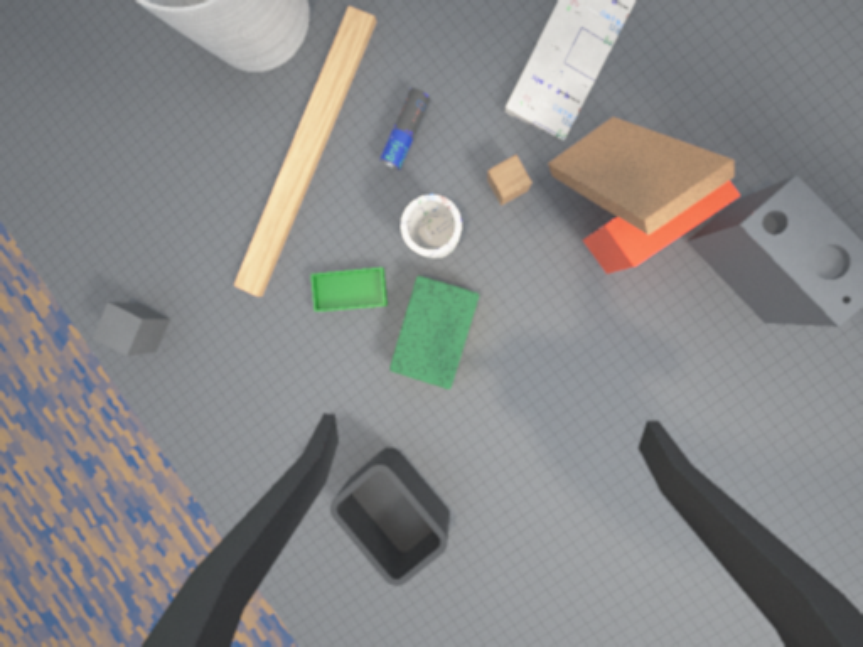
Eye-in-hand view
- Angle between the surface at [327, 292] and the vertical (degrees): 89
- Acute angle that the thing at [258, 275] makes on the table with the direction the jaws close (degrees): 67
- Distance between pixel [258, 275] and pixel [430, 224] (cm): 17.7
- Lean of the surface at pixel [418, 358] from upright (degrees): 90
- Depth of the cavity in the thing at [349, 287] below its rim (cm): 0.9
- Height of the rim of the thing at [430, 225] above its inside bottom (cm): 4.7
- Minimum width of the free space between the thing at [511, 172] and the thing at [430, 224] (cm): 4.3
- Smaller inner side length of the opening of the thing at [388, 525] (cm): 5.8
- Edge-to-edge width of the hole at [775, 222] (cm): 1.8
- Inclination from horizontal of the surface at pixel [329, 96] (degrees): 1
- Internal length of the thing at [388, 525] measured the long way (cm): 8.5
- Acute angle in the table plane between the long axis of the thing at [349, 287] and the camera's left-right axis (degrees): 5
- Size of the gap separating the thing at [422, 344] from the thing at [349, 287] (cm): 2.2
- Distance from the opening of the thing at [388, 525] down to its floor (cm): 4.3
